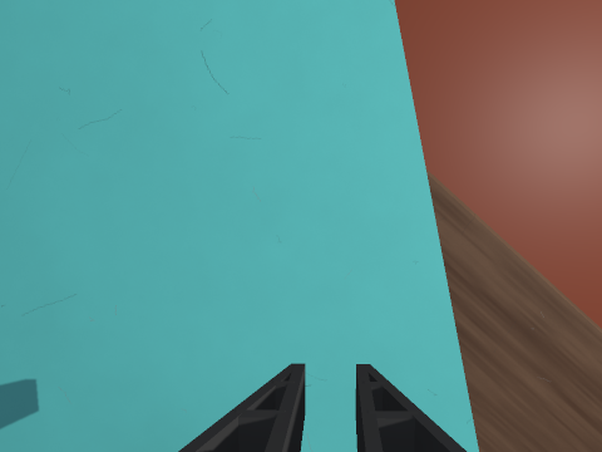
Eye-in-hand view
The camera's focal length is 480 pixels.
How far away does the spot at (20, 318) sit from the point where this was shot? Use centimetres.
29.4 cm.

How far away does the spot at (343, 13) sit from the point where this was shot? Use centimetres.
25.6 cm.

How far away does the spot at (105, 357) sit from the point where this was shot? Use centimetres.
29.0 cm.

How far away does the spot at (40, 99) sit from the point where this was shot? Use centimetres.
27.9 cm.

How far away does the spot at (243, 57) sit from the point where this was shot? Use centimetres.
26.4 cm.

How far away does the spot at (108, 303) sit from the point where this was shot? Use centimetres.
28.7 cm.

